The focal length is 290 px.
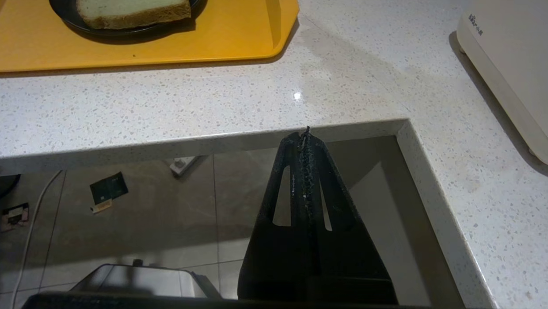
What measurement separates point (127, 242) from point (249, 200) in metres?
0.447

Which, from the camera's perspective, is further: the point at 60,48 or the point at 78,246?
the point at 78,246

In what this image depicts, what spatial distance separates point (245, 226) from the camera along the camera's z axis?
1.036 meters

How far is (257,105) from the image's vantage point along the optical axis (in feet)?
1.064

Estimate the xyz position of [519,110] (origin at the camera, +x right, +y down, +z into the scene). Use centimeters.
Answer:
(26.6, -4.8, 30.7)

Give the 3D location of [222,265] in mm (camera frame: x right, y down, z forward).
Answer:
(-175, 375, 962)

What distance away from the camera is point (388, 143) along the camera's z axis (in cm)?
40.5

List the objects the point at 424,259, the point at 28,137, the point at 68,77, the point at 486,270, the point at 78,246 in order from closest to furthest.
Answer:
the point at 486,270 → the point at 28,137 → the point at 68,77 → the point at 424,259 → the point at 78,246

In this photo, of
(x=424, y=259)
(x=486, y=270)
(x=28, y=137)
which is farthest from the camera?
(x=424, y=259)

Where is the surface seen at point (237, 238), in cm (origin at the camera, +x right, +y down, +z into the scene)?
(-12.9, 29.8, 101.4)

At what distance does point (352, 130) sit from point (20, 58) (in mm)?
397

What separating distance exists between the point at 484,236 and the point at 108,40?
1.565 ft

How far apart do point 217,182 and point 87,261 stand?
0.504 metres

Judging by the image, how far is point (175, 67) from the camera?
1.126 ft

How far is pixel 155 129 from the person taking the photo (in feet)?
0.988

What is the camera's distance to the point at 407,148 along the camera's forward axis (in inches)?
13.34

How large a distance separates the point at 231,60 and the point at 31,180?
1.168 meters

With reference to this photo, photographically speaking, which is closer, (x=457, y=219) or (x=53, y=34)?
(x=457, y=219)

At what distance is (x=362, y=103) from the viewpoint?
336 millimetres

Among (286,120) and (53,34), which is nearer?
(286,120)

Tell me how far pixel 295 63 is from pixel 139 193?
0.933 m

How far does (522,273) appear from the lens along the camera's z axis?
0.857 feet

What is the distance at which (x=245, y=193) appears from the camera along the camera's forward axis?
1.101m
